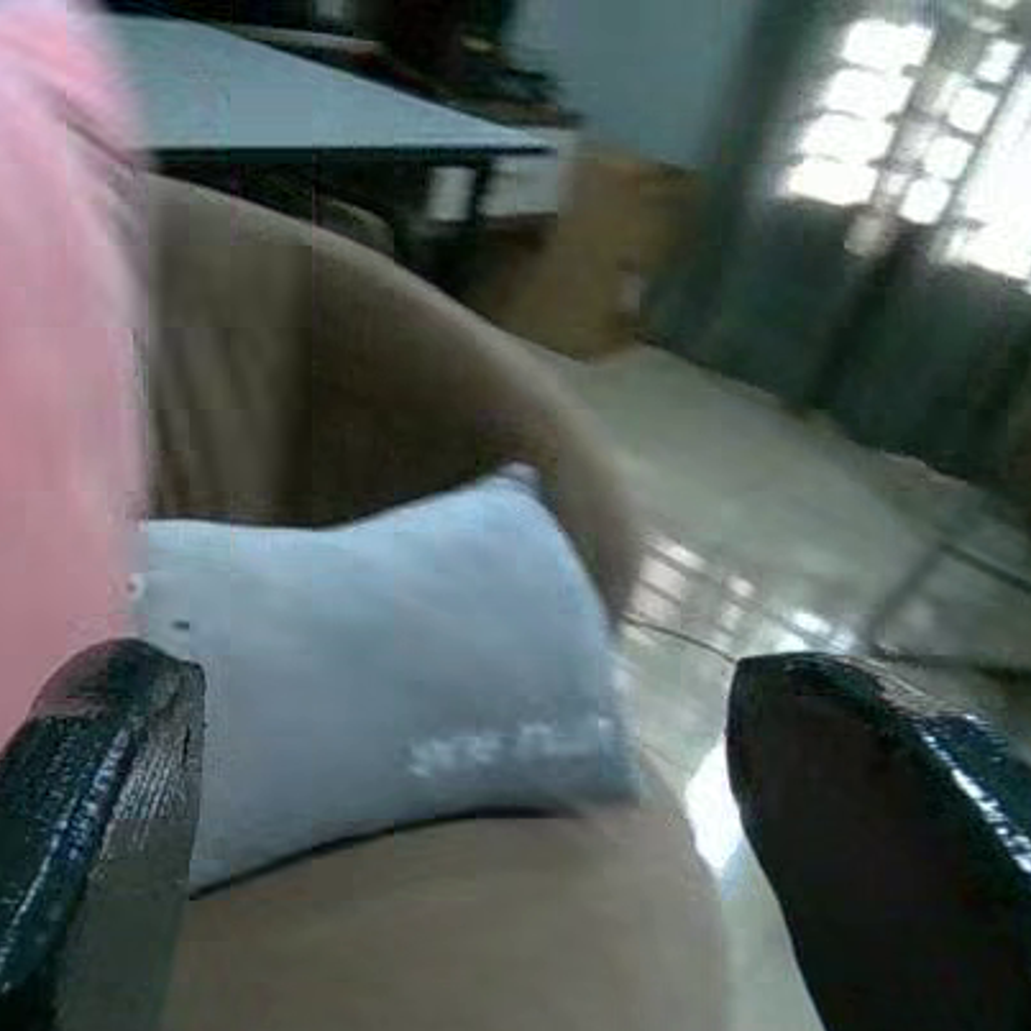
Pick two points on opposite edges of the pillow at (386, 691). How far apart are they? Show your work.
Physical span ≈ 18.8 cm
Edges: (354, 525), (413, 823)
Span in pixels = √((413 − 354)² + (823 − 525)²) = 304 px
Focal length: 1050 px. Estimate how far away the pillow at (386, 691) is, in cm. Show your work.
Distance = focal length × physical span ÷ span in pixels = 1050 × 18.8 ÷ 304 = 64.9 cm
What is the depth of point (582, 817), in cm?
68.9
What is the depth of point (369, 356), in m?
0.79
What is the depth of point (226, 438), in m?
0.76
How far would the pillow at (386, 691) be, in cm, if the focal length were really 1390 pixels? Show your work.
Distance = focal length × physical span ÷ span in pixels = 1390 × 18.8 ÷ 304 = 86.0 cm
